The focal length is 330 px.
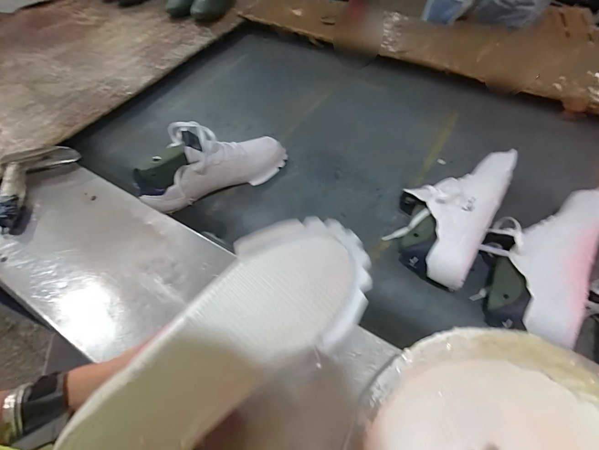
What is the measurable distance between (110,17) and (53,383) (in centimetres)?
123.0

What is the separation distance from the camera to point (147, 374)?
0.26 metres

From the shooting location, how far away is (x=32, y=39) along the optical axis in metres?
1.06

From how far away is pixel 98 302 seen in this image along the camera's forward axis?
51.4 centimetres

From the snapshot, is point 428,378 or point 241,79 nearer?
point 428,378

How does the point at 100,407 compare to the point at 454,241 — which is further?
the point at 454,241

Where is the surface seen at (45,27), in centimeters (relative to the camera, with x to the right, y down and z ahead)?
(-83.0, -64.5, 108.5)

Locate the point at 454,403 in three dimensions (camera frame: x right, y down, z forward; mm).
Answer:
(166, 190, 355)

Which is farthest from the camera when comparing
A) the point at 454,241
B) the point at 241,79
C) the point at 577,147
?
the point at 241,79

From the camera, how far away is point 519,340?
0.36 m

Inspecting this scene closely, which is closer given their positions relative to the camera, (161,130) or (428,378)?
(428,378)

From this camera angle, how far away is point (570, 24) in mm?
1132

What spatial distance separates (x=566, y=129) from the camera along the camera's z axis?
2.429 feet

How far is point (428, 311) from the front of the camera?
0.52 metres

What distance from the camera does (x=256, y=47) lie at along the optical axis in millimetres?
1020

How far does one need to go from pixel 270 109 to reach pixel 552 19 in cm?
105.2

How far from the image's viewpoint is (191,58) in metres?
0.97

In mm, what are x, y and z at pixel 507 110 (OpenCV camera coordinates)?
(496, -271, 790)

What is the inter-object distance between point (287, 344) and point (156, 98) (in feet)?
2.63

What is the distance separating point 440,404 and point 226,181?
1.670ft

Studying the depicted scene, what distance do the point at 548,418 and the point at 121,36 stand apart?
4.264ft

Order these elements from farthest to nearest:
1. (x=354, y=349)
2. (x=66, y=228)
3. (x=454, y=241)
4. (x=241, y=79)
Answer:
1. (x=241, y=79)
2. (x=66, y=228)
3. (x=454, y=241)
4. (x=354, y=349)

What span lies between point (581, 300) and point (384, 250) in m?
0.27
